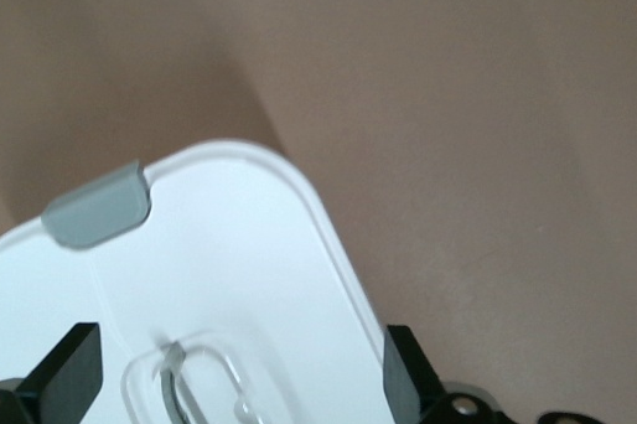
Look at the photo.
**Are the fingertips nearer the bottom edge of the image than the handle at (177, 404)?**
no

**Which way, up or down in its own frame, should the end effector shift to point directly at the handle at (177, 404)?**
down

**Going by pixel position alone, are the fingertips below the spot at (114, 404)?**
no

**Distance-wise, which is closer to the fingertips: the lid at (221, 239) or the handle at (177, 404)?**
the lid

